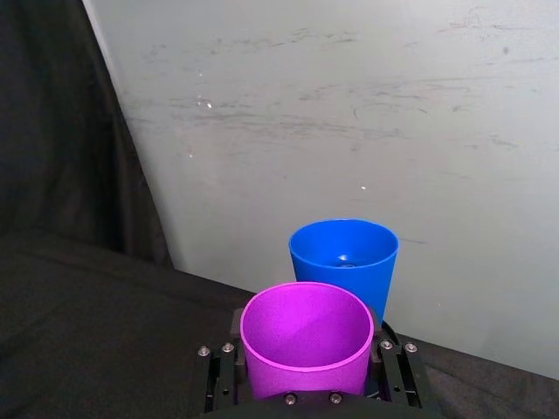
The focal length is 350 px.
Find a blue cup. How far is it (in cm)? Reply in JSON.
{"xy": [346, 253], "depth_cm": 23.0}
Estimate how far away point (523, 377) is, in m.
0.304
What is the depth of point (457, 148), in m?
0.498
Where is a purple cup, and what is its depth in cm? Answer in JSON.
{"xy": [306, 331], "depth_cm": 16.2}
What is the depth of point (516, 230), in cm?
50.6
